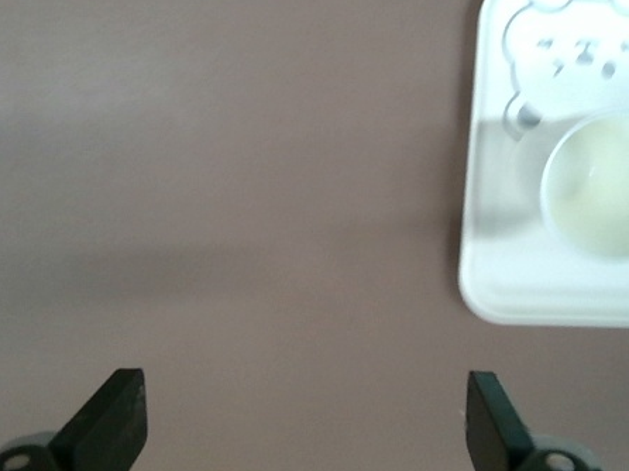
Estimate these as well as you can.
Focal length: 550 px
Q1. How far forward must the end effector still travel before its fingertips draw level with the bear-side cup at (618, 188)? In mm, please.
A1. 190

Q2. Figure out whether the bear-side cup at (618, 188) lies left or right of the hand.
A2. right

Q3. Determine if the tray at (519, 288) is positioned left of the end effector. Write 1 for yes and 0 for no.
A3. 0

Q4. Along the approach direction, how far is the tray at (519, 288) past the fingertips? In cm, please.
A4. 19.5

